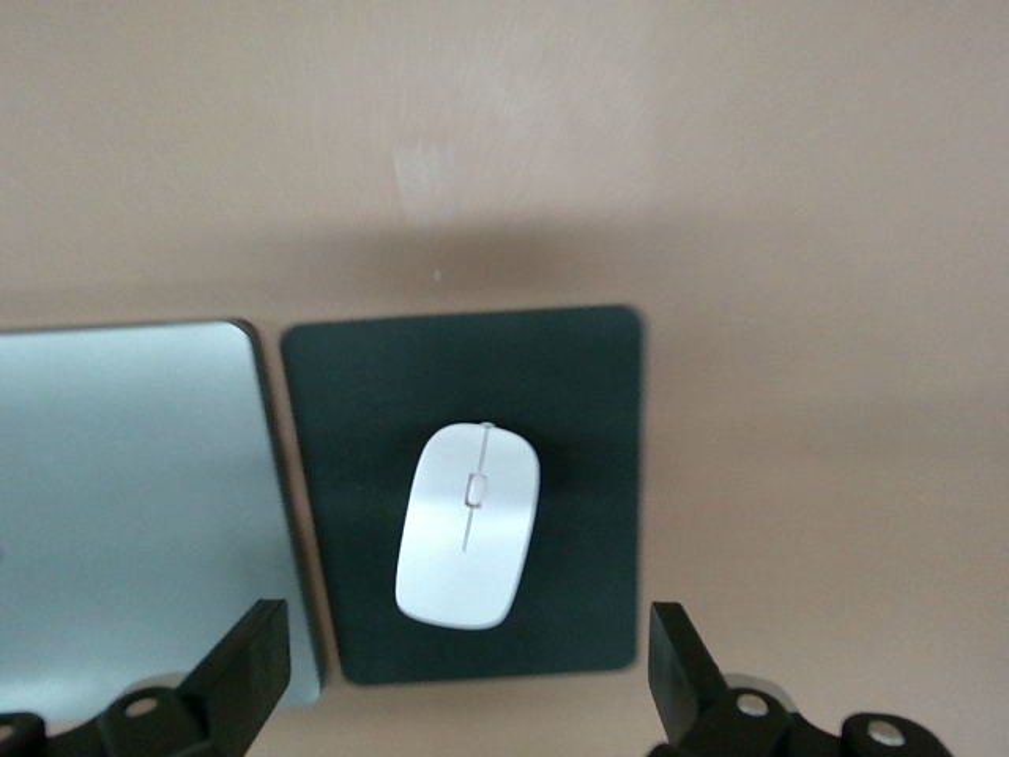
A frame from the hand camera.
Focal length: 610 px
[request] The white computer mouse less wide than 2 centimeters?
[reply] no
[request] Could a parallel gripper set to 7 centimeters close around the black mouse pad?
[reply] no
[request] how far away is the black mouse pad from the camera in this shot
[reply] Estimated at 27.9 centimeters.
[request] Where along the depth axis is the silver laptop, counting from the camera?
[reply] 28.5 centimeters, roughly.
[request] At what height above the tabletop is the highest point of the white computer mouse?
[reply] It reaches 1.7 centimeters.
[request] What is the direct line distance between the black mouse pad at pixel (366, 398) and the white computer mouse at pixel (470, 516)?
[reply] They're about 7.3 centimeters apart.
